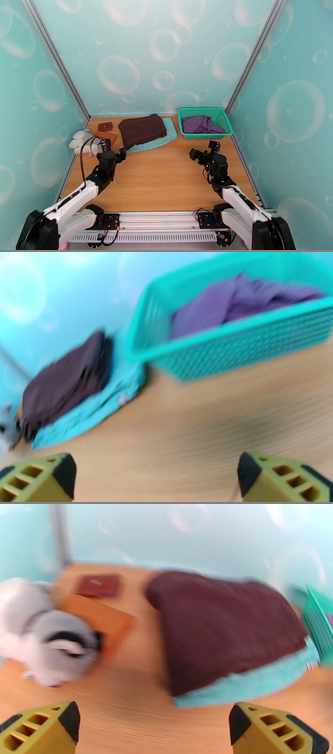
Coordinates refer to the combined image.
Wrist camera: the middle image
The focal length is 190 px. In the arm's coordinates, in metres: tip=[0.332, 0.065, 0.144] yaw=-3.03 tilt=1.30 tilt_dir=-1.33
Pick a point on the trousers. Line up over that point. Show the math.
Trousers: at (65, 382)
Spot straight below the gripper: (212, 493)
Error right in the image ~ -0.251 m
Error up in the image ~ 0.219 m
Image right, in the arm's axes = (cos(yaw), sin(yaw)) = (cos(-3.03), sin(-3.03)) = (-0.994, -0.111)
Image up, in the arm's axes = (-sin(yaw), cos(yaw)) = (0.111, -0.994)
Move = error right * image right + error up * image up = -0.251 * (-0.994, -0.111) + 0.219 * (0.111, -0.994) = (0.274, -0.190) m
Target = tip + move = (0.332, 0.065) + (0.274, -0.190) = (0.606, -0.125) m
Distance to move = sqrt(0.274**2 + (-0.190)**2) = 0.333 m
Already lined up (within 0.02 m)? 0.333 >= 0.02, so no
